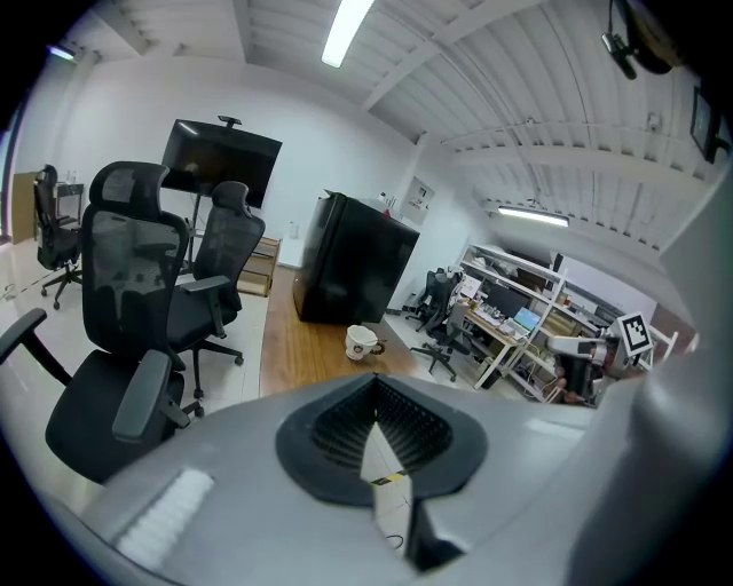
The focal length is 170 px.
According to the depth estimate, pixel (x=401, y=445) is 8.1 centimeters from the camera.
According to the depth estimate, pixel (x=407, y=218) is 234.1 centimeters from the camera.
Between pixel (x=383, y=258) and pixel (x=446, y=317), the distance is 148.1 centimeters.
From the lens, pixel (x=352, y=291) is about 67.4 centimeters away.
